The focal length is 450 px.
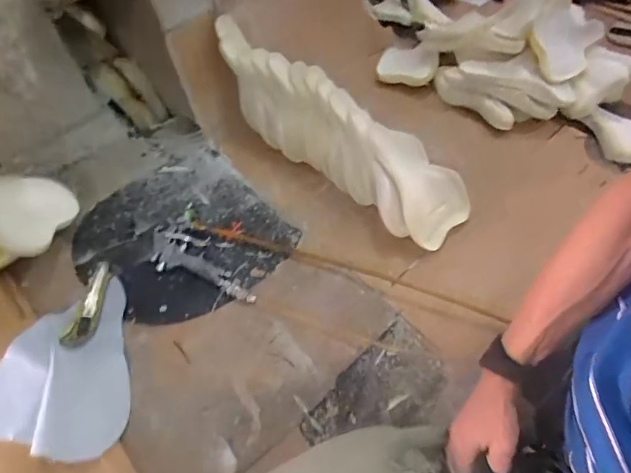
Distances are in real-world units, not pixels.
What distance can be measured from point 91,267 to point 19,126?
0.322m

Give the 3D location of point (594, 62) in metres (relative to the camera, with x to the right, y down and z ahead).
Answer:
(0.654, -0.408, 1.042)

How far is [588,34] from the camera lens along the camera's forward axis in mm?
1081

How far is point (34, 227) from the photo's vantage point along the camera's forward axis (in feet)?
2.499

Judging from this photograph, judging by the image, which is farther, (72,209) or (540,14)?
(540,14)

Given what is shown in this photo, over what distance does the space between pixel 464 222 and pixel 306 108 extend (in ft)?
1.222

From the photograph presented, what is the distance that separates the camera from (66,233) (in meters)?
0.859

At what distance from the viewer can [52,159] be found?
0.928m

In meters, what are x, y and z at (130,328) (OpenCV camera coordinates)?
(-0.308, 0.153, 0.740)

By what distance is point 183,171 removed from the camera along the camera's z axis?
0.946 m

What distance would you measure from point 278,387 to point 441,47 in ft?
2.891

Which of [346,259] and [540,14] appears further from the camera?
[540,14]

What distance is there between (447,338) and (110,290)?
571 millimetres

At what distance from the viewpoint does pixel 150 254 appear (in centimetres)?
80.6

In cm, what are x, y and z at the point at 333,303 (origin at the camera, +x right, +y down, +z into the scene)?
(3.0, 11.6, 77.0)

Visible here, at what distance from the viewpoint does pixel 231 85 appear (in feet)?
3.418

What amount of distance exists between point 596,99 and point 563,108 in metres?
0.070

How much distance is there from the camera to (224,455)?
62.9cm

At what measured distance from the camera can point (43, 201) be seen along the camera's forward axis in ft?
2.583

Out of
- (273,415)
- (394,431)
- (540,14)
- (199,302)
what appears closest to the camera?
(394,431)

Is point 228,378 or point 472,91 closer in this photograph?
point 228,378

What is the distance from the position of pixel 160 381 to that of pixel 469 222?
0.603 metres

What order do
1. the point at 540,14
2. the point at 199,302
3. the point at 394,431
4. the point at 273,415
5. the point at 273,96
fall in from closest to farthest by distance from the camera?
the point at 394,431, the point at 273,415, the point at 199,302, the point at 273,96, the point at 540,14
